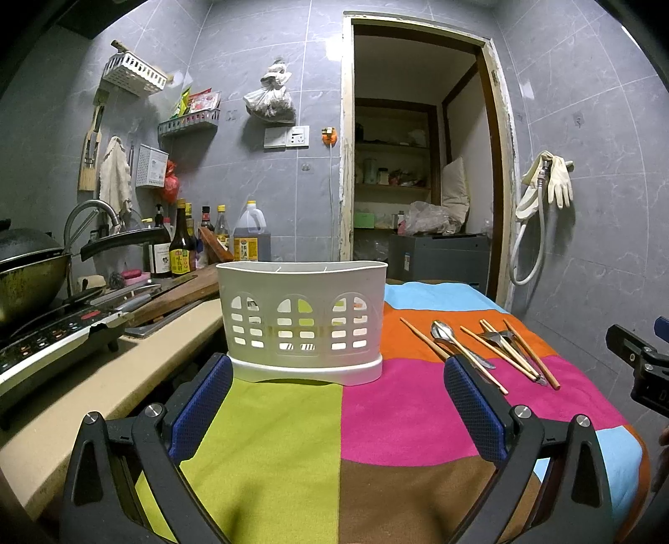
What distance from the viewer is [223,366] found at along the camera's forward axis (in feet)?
0.327

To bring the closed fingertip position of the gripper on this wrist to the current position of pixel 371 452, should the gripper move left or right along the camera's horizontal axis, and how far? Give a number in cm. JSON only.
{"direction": "right", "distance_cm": 2.8}

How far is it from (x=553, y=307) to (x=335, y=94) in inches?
46.93

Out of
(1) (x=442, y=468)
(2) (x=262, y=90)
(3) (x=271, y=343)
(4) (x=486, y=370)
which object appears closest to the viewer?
(1) (x=442, y=468)

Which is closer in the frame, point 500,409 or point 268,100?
point 500,409

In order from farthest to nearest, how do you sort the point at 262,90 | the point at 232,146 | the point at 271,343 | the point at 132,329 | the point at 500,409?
the point at 232,146 > the point at 262,90 > the point at 132,329 > the point at 271,343 > the point at 500,409

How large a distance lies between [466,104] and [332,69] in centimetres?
117.4

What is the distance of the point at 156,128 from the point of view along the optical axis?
707mm

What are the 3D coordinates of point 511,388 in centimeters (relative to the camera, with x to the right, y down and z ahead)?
(20.4, 12.3, 22.9)

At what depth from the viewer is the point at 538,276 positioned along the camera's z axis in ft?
2.767

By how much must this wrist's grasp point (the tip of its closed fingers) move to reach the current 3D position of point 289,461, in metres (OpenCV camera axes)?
(-0.034, 0.097, 0.023)

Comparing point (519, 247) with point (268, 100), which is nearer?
point (268, 100)

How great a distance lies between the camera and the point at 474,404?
7.7cm

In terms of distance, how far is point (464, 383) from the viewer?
88mm

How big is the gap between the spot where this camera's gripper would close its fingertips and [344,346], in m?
0.132

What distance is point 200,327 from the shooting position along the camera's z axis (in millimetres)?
391

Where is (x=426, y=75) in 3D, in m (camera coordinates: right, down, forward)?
(0.760, -1.746, 1.536)

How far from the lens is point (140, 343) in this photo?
0.301 metres

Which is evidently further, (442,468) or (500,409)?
(442,468)

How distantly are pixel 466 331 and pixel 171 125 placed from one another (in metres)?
1.174

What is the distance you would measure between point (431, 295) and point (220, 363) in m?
0.536

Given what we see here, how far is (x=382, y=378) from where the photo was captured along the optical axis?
281 mm

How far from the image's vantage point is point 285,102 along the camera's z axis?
739mm

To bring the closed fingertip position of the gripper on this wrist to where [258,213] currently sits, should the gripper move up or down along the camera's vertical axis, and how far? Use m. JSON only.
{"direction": "up", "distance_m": 0.275}

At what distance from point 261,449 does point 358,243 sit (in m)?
2.068

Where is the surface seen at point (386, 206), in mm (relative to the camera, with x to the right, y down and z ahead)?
(439, -663, 2159)

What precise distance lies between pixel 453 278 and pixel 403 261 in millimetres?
304
